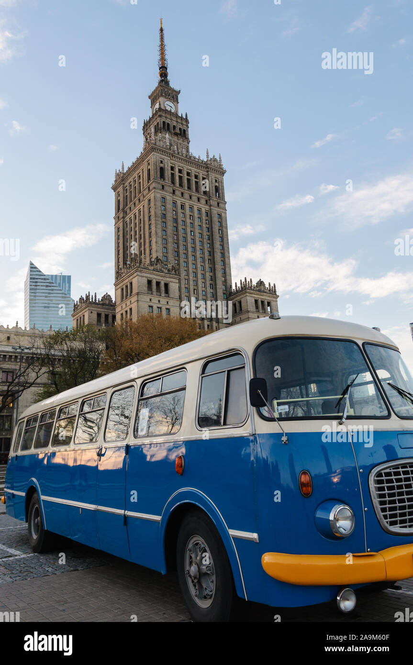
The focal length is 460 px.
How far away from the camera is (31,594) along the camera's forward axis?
20.9 feet

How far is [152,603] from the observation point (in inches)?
226

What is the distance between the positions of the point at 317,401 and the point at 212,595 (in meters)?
2.17

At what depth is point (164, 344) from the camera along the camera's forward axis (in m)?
43.5

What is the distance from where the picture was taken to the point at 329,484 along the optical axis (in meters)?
3.90

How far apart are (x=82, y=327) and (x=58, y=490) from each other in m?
39.1

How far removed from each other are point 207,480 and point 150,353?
37423 millimetres

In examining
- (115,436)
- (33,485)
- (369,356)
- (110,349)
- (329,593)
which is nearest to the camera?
(329,593)

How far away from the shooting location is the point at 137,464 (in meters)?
5.97

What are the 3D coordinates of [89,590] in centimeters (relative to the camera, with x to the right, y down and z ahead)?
(-164, 361, 650)

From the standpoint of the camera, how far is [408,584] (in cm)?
617

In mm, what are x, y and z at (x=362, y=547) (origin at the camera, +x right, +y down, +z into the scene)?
(1299, 1796, 3883)

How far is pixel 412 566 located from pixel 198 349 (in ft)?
9.66

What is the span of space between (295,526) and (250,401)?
1.11 meters

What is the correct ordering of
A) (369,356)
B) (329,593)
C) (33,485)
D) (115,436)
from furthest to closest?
(33,485) → (115,436) → (369,356) → (329,593)

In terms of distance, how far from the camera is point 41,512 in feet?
30.5

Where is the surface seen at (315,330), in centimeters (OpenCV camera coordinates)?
(112, -2, 479)

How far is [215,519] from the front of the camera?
4.45 metres

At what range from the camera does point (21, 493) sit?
1074 cm

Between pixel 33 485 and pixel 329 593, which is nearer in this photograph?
pixel 329 593

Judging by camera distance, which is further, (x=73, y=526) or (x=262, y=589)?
(x=73, y=526)

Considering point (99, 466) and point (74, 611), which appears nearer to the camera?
point (74, 611)
